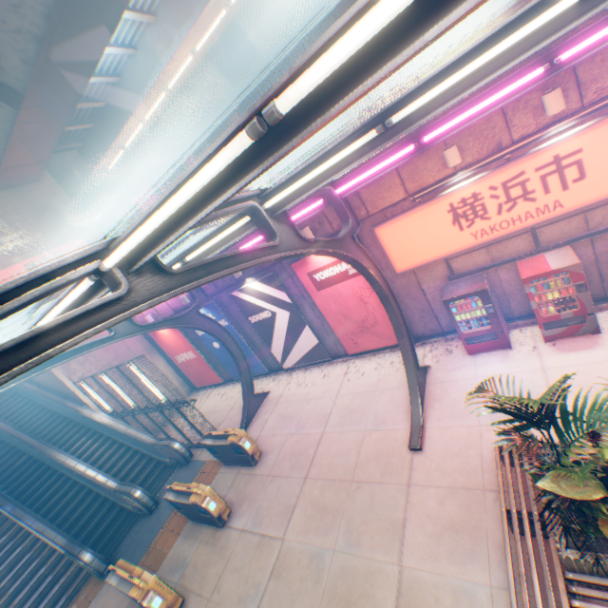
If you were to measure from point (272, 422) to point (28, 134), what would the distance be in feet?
48.6

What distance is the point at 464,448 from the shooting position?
267 inches

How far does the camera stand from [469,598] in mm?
4809

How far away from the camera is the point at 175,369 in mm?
18406

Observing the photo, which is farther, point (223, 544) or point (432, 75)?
point (223, 544)

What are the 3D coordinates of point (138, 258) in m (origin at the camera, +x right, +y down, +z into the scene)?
(-1.69, -0.46, 3.11)

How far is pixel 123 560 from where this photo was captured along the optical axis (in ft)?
26.0

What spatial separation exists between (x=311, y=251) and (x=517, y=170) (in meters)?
5.09

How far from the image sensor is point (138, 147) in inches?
839

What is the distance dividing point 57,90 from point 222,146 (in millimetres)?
13736

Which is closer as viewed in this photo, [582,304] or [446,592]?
[446,592]

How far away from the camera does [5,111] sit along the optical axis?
36.3 ft

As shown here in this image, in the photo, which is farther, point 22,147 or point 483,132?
point 22,147

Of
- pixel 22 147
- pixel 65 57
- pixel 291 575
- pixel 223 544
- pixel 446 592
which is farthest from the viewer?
pixel 22 147

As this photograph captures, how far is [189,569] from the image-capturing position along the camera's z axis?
8.16 meters

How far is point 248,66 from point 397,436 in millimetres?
31676

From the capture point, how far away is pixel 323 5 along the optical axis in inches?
919

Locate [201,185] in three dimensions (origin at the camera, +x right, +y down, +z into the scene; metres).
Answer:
(-0.68, -0.78, 2.02)

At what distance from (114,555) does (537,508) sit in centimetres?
1257

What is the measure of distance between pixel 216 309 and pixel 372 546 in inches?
406

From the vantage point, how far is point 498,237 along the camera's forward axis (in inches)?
302

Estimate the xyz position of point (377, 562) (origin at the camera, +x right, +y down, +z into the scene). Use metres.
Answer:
(1.43, 5.02, 5.89)

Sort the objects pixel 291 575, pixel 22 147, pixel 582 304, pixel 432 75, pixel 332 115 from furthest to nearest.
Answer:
pixel 22 147
pixel 582 304
pixel 291 575
pixel 432 75
pixel 332 115
